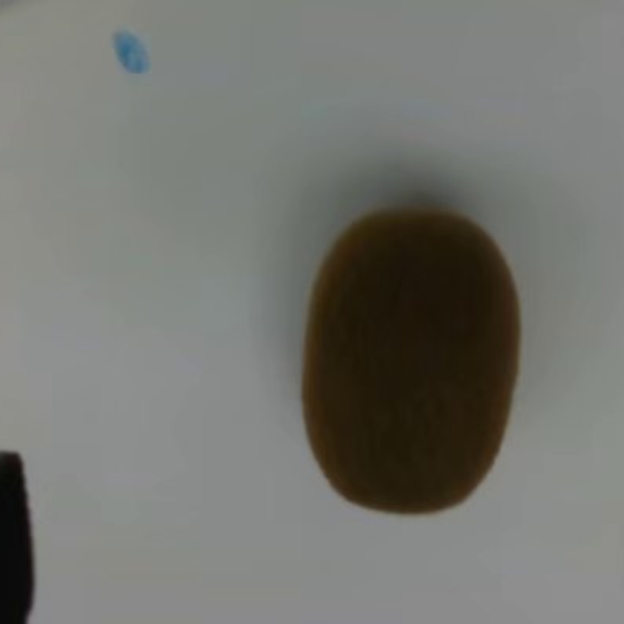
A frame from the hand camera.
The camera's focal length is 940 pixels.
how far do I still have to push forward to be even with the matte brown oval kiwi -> 11.1 cm forward.
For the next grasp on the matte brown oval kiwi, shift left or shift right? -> Confirmed: right.
